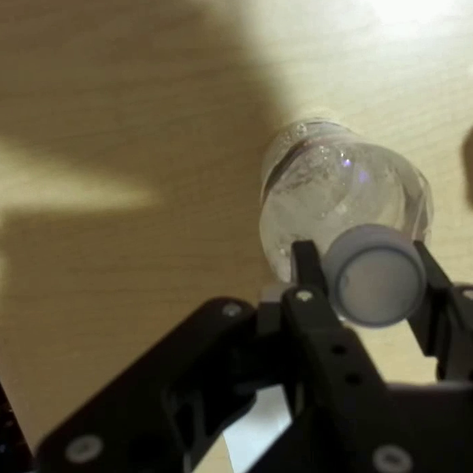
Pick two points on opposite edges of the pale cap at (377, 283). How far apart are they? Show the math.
Real size ~ 3.2 cm
Opposite edges: (361, 224), (389, 325)
Size in pixels = sqrt((389 - 361)**2 + (325 - 224)**2) = 105 px
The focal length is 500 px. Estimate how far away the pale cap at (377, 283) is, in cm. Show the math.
Distance from the camera = focal length * real size / size in pixels = 500 * 3.2 / 105 = 15.2 cm
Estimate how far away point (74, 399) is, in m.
0.376
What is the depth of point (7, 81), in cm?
31.3
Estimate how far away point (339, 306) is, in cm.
15.2
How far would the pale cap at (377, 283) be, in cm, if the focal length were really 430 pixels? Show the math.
Distance from the camera = focal length * real size / size in pixels = 430 * 3.2 / 105 = 13.1 cm
